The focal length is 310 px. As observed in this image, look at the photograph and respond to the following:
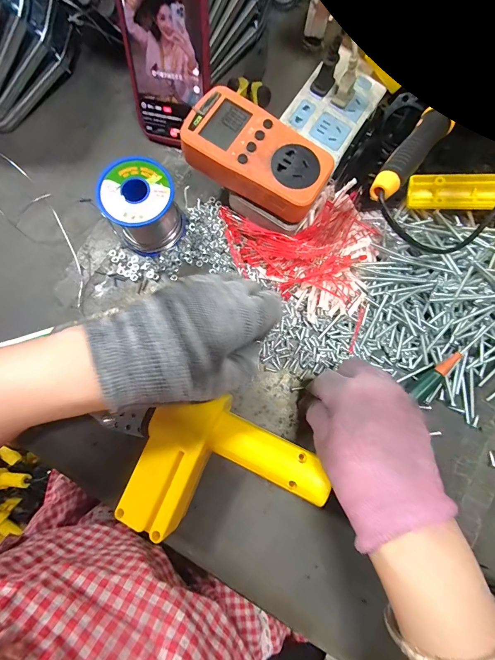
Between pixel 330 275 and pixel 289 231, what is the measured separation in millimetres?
57

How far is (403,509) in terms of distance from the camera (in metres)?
0.18

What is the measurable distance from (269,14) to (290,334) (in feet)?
1.33

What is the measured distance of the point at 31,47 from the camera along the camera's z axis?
320mm

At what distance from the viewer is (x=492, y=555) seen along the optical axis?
27.9cm

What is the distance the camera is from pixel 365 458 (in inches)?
7.46

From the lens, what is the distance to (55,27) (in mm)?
328

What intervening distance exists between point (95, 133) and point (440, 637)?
0.51 m

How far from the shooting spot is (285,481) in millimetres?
233

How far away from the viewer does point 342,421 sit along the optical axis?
0.20m

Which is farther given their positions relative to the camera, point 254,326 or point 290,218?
point 290,218

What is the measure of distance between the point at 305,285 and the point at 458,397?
182 mm

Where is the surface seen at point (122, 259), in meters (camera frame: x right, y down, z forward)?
(-0.130, -0.073, 0.321)

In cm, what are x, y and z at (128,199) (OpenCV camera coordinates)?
(-10.3, -11.3, 26.8)

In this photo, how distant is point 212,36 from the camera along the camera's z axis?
31.9 centimetres

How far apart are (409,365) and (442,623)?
0.617ft

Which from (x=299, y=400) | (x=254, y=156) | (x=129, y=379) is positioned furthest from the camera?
(x=299, y=400)

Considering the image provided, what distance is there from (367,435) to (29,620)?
0.22 m

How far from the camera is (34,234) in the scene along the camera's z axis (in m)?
0.32

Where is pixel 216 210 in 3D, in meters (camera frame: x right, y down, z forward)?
(-0.033, -0.126, 0.327)

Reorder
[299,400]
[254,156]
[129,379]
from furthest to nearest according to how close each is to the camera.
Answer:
[299,400], [254,156], [129,379]

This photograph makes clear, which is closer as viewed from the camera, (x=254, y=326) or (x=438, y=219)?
(x=254, y=326)

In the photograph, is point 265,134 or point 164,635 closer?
point 164,635
